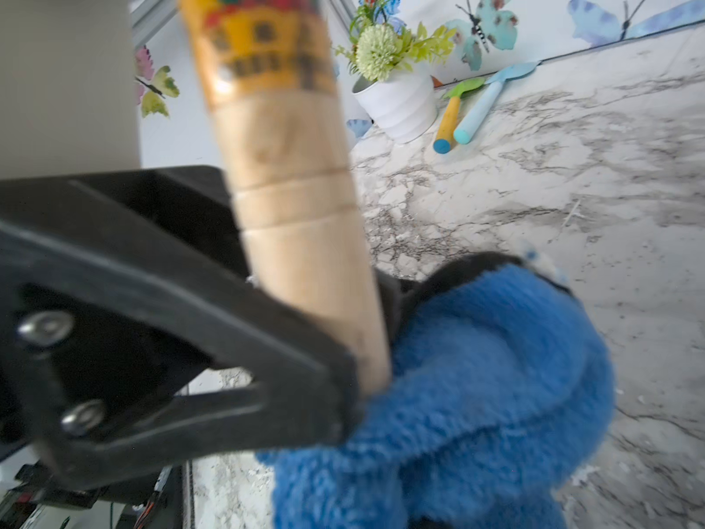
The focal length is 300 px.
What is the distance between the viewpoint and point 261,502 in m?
0.297

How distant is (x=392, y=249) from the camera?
1.271ft

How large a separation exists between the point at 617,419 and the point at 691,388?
39mm

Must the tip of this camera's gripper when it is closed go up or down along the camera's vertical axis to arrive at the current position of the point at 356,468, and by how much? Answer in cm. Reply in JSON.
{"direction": "up", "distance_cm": 1.9}

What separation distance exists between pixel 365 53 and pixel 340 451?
18.55 inches

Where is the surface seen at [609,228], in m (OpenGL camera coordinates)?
(0.205, 0.027, -0.230)

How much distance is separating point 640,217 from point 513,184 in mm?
118

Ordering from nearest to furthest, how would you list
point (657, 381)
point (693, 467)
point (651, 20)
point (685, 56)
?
point (693, 467) < point (657, 381) < point (685, 56) < point (651, 20)

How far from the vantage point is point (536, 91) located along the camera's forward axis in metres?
0.383

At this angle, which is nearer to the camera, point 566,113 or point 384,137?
point 566,113

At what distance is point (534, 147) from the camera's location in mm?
331

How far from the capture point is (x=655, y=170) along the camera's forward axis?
0.762 ft

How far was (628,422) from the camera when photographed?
165 mm

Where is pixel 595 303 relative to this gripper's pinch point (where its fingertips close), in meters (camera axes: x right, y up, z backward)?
(0.171, 0.024, -0.113)

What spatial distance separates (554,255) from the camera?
0.247 metres

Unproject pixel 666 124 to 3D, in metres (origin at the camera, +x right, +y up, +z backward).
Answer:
(0.272, 0.113, -0.248)

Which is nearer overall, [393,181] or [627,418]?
[627,418]

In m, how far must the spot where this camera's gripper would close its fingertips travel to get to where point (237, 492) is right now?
0.317

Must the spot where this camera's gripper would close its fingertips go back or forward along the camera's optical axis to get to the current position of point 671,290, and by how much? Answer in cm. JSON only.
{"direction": "forward", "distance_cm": 9.0}

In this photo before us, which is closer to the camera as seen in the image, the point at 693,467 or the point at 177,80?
the point at 693,467

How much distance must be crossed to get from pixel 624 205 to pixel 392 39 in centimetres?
33.7

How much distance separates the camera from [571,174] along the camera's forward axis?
280mm

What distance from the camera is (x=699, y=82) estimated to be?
25.0 cm

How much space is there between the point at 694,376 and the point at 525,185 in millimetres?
202

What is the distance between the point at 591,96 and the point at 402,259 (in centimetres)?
26.7

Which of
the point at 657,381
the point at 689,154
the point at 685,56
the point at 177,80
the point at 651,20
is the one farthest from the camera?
the point at 177,80

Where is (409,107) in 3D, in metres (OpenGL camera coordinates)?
(0.092, 0.236, -0.474)
